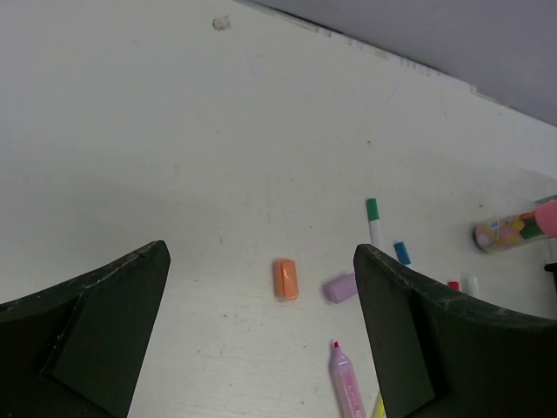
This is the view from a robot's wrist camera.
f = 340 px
How wide should I open the fingers to get around the orange eraser located at (285, 273)? Measure in cm.

2.4 cm

Work out how far the pink marker located at (341, 366) is from the camera's viewpoint. Measure in cm.

37.1 cm

I need the length of the orange eraser located at (285, 273). Measure in cm.

4.4 cm

